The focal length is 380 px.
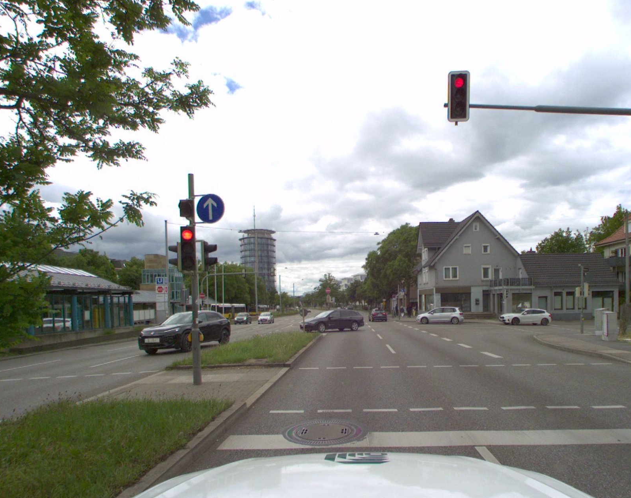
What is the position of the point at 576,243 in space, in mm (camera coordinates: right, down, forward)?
(33572, -755, 46835)

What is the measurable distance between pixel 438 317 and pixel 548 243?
27554 millimetres

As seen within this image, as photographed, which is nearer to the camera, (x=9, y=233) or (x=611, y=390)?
(x=9, y=233)

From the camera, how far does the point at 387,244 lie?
61327 millimetres

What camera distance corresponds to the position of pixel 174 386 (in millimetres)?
7617

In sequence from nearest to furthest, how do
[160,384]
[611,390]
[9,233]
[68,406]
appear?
1. [9,233]
2. [68,406]
3. [611,390]
4. [160,384]

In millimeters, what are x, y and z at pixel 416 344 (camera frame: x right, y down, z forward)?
(4234, 3890, 15254)

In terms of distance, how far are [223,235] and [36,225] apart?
165 inches

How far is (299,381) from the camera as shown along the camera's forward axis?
25.7ft

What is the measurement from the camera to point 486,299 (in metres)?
42.1

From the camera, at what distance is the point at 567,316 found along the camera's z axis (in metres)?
36.7

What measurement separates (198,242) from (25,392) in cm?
477

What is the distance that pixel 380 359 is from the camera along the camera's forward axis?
1079 cm

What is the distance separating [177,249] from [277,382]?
3.35 meters

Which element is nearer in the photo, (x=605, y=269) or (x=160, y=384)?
(x=160, y=384)

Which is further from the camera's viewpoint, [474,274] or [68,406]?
[474,274]

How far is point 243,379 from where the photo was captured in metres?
8.07

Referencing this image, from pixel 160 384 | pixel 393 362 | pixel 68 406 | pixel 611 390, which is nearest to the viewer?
pixel 68 406

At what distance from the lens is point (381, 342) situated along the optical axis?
16022 millimetres

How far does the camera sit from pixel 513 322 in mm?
31393

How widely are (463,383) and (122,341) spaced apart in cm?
2335

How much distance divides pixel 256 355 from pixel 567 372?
7.86m

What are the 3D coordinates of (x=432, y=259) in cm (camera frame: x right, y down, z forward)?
(1348, 121, 4305)
